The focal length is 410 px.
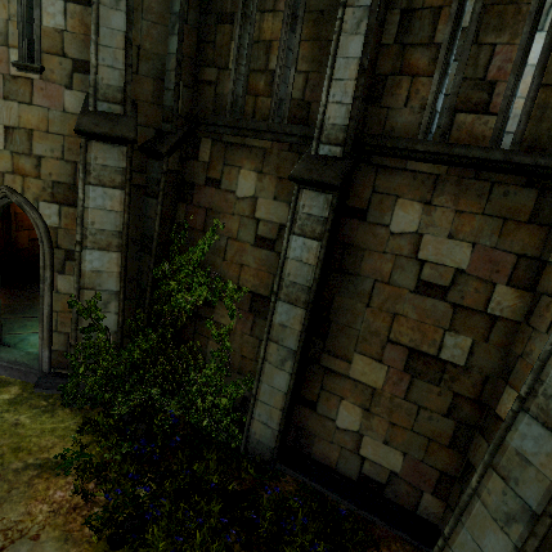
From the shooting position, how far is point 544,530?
385 centimetres

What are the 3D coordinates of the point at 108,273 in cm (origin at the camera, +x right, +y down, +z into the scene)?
(-326, -1, 802)

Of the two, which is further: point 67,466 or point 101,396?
point 101,396

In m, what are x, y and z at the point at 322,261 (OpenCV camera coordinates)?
(0.73, -0.19, 6.57)

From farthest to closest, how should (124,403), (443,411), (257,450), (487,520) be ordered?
(124,403), (257,450), (443,411), (487,520)

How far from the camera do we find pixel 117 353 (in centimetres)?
810

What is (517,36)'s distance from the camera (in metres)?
5.55

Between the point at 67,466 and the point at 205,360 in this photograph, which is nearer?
the point at 67,466

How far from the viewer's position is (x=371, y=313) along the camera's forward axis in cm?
676

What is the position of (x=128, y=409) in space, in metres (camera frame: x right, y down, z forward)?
(-2.91, 2.66, 7.91)

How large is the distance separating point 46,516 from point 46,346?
3889mm

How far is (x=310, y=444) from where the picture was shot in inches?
292

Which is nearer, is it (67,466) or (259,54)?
(67,466)

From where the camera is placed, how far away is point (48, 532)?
540 centimetres

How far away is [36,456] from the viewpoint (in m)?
6.69

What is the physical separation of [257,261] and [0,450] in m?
5.45

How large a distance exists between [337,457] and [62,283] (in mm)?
6460

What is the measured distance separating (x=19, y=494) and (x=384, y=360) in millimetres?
5940

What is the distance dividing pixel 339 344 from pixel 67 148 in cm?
631

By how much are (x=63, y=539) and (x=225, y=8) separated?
8952 mm

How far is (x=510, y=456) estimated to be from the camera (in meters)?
4.41

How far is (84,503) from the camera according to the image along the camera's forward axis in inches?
234

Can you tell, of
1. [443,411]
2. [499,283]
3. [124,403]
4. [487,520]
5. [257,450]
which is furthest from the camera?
[124,403]
